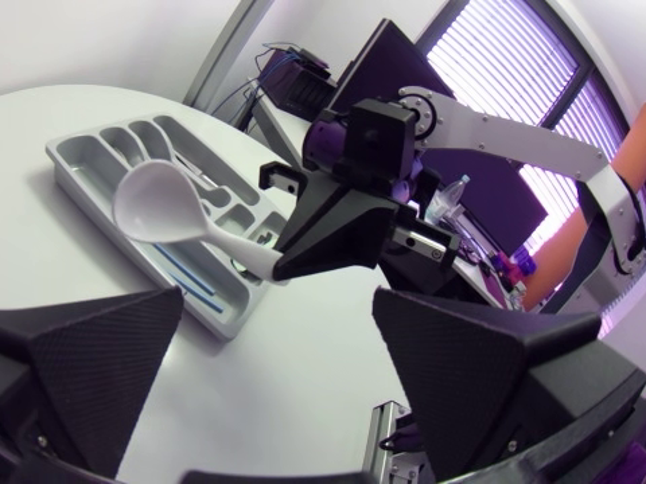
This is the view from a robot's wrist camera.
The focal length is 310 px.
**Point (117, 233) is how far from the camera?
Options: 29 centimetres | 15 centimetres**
29 centimetres

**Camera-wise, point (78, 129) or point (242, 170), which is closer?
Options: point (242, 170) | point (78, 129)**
point (78, 129)

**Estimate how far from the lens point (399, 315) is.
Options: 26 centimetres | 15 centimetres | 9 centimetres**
9 centimetres

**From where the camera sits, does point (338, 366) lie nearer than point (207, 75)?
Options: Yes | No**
Yes

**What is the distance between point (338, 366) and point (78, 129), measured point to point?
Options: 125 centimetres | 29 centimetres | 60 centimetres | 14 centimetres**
60 centimetres

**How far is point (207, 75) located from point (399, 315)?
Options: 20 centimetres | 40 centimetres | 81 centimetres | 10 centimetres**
81 centimetres

